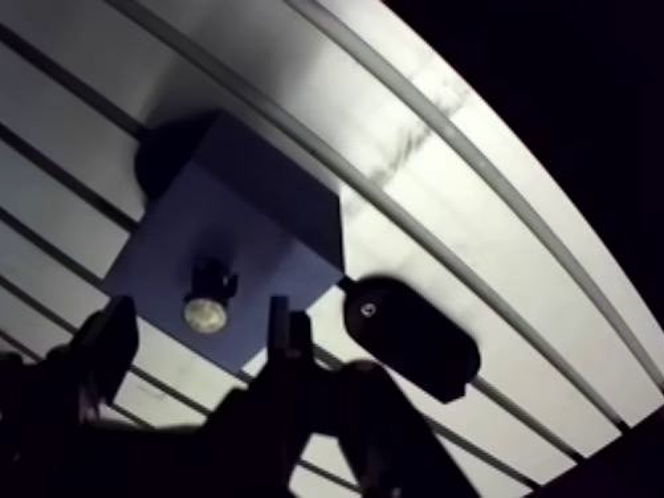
Let me know the depth of the spot at pixel (x=45, y=109).
=> 23 centimeters
Let me know the depth of the spot at pixel (x=484, y=313).
=> 30 centimeters
Let me know the depth of the spot at pixel (x=121, y=392).
=> 34 centimeters
Let me know the depth of the spot at pixel (x=514, y=272).
=> 28 centimeters
Let me know the depth of the spot at pixel (x=456, y=159).
=> 25 centimeters
Let me know the depth of the spot at pixel (x=243, y=76).
=> 22 centimeters
Range to the spot at pixel (x=505, y=176)?
=> 25 centimeters
Next, the distance between the spot at pixel (x=514, y=272) and the spot at pixel (x=243, y=76).
=> 18 centimeters
